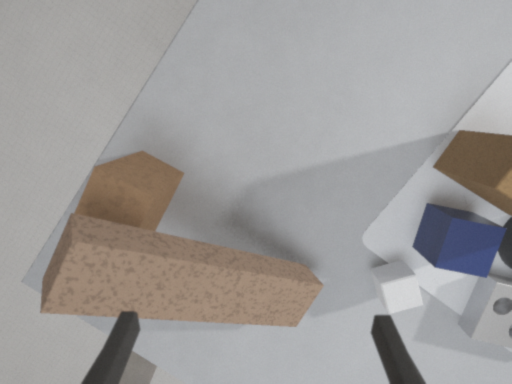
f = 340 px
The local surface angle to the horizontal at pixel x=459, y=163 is 90 degrees.
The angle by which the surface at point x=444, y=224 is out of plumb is 1 degree.
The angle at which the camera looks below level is 76 degrees.
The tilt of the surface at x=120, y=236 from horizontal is 90 degrees.
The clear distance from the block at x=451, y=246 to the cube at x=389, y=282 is 1.5 cm.
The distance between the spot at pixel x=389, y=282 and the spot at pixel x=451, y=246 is 5.7 cm.
